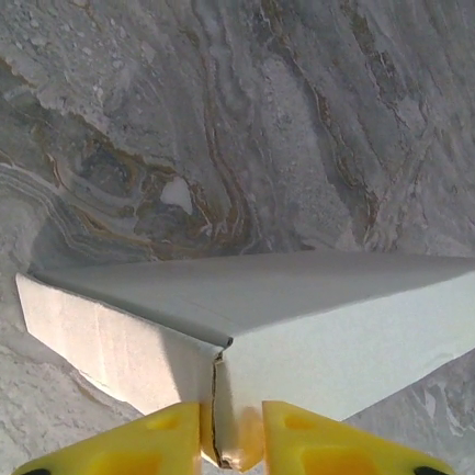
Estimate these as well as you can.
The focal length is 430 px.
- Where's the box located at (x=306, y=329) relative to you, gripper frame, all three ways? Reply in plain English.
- The move is 2.0 centimetres to the right, 0.9 centimetres up and 2.4 centimetres forward.
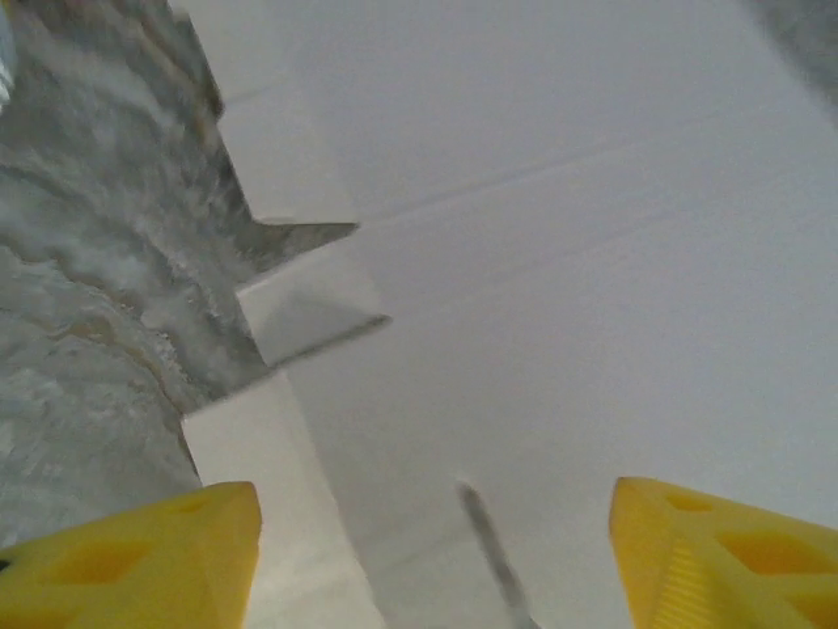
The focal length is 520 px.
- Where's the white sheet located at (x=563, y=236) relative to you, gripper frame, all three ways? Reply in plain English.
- The move is 5.4 centimetres to the right, 1.0 centimetres up and 13.5 centimetres forward.
